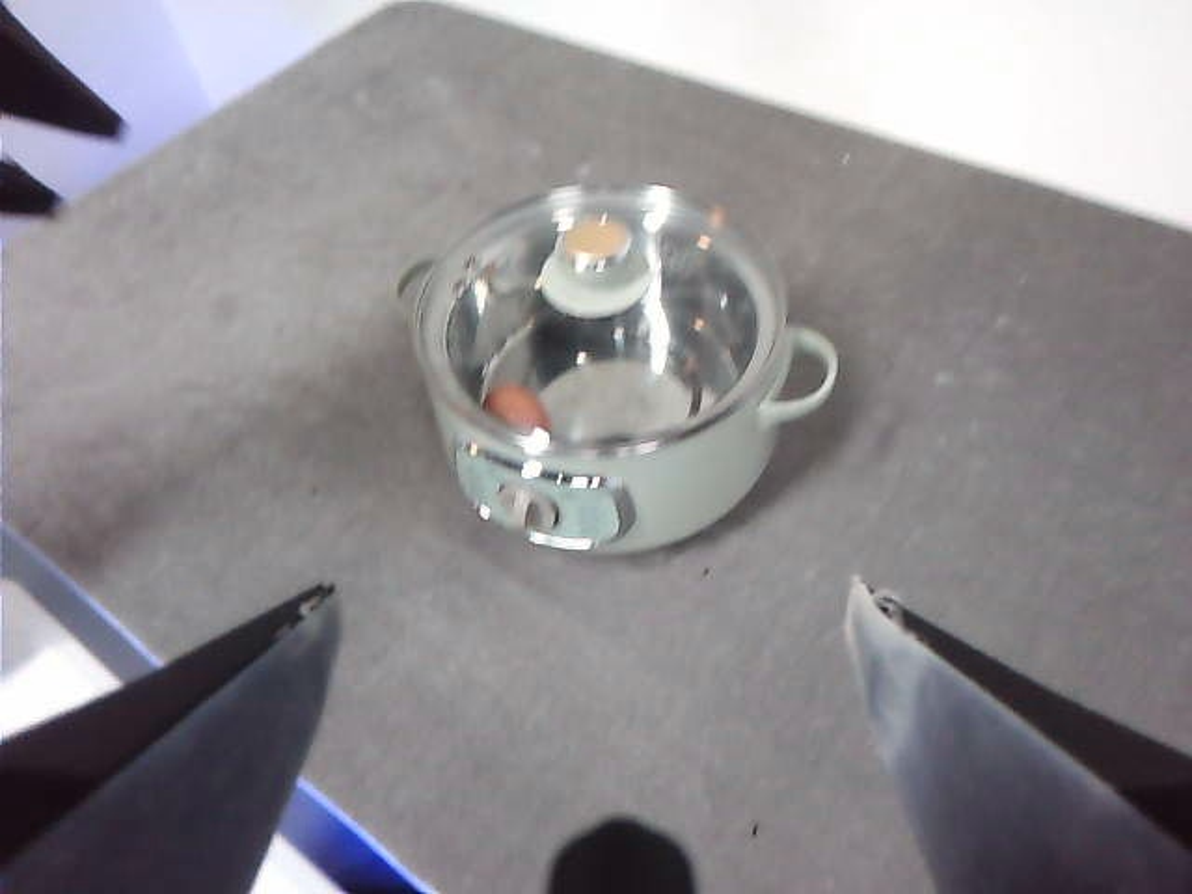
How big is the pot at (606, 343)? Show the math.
Physical size ~ 24.3 cm
Edge pixels: (452, 468), (765, 262)
Size in the image = sqrt((765 - 452)**2 + (468 - 262)**2) = 375 px
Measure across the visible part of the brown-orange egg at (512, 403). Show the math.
Physical size ~ 4.7 cm
Edge pixels: (492, 390), (548, 427)
Size in the image = sqrt((548 - 492)**2 + (427 - 390)**2) = 67 px
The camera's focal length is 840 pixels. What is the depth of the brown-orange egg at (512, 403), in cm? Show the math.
Distance = focal length * physical size / size in the image = 840 * 4.7 / 67 = 58.9 cm
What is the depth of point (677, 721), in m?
0.52
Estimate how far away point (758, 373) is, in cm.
50.3
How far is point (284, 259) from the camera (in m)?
0.78
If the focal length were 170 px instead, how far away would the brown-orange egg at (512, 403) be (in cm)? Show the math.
Distance = focal length * physical size / size in the image = 170 * 4.7 / 67 = 11.9 cm
